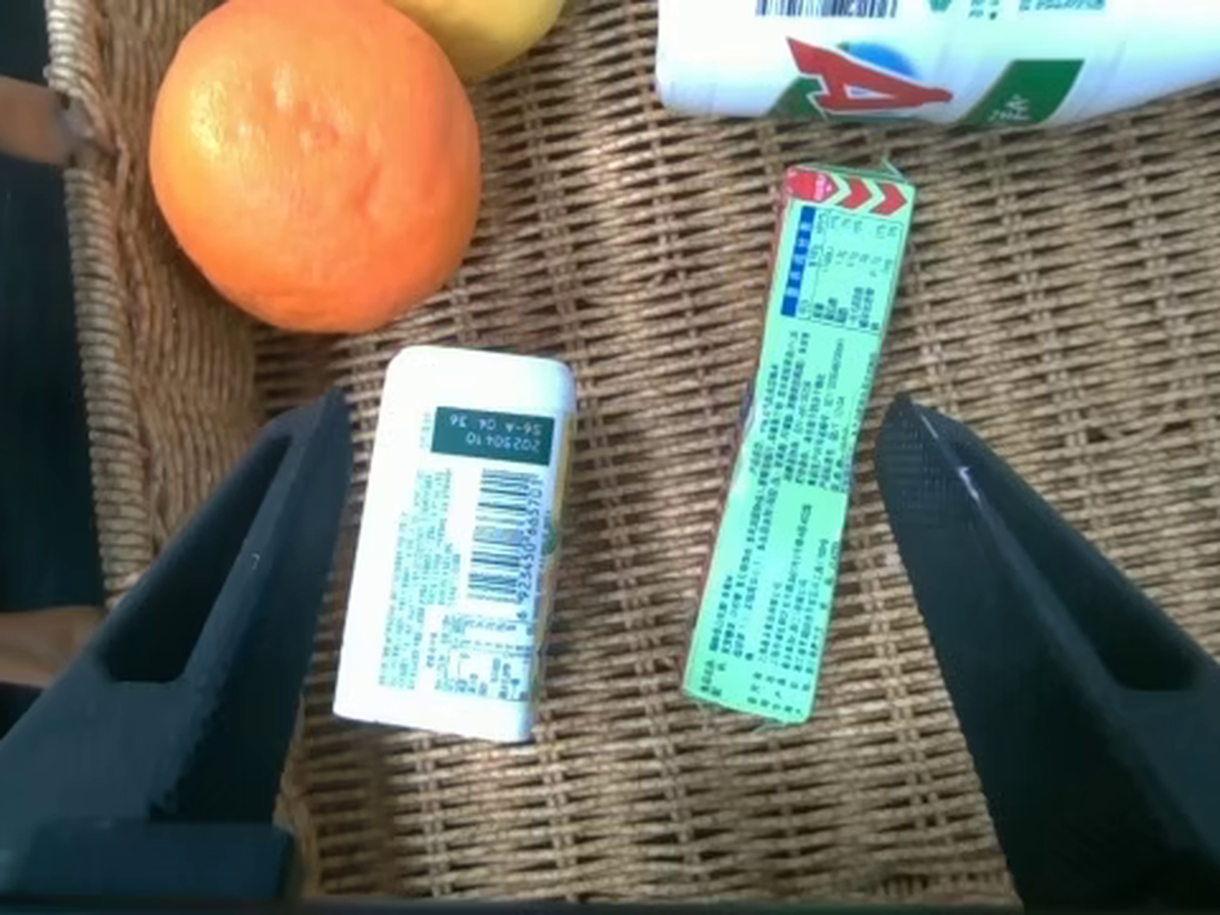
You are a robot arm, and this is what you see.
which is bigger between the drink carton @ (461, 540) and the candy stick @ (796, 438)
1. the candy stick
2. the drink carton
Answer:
1
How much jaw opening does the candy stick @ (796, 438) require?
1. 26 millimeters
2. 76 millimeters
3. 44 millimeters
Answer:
1
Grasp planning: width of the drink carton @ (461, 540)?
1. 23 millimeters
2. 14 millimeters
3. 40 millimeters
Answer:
3
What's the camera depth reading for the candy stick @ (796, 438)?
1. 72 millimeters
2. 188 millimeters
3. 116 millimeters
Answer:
2
